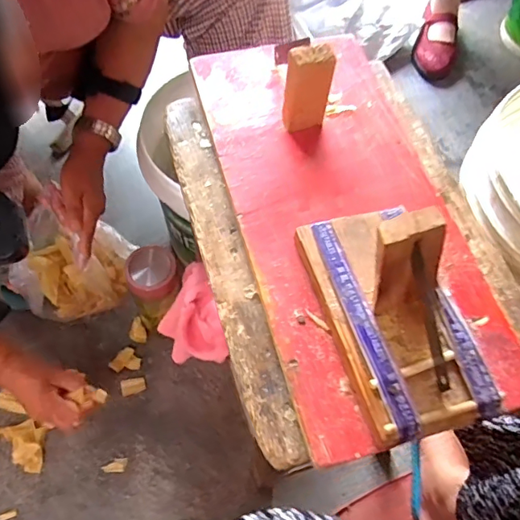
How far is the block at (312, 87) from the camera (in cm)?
42.3
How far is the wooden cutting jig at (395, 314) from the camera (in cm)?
32.5
